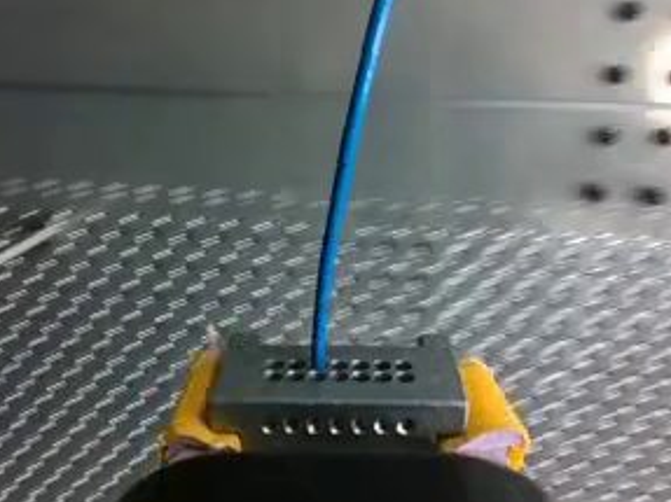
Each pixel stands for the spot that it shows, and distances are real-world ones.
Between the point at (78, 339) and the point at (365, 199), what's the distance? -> 0.201 metres.
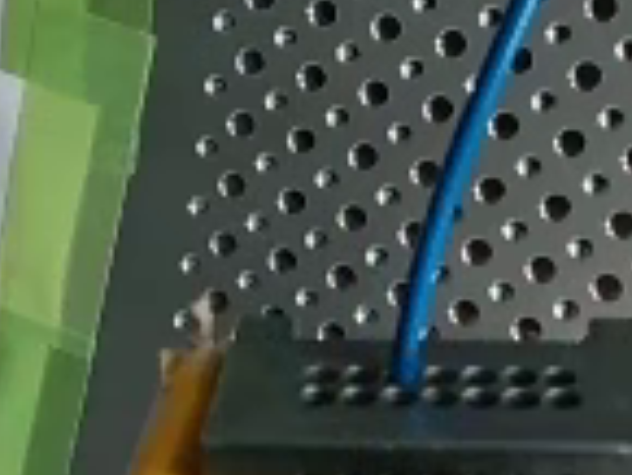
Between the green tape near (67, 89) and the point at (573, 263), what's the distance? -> 0.169 metres.
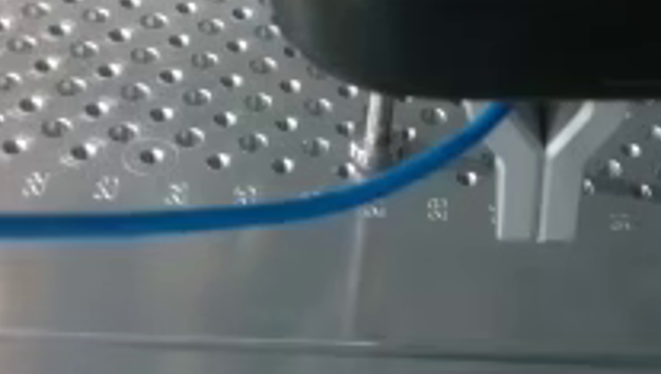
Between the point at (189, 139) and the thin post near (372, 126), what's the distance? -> 0.060 metres.
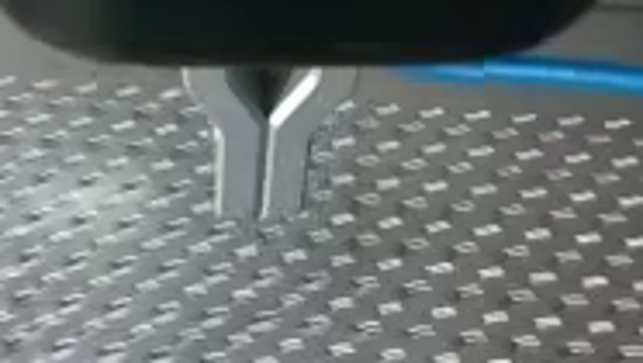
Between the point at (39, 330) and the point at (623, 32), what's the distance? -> 0.304 metres.
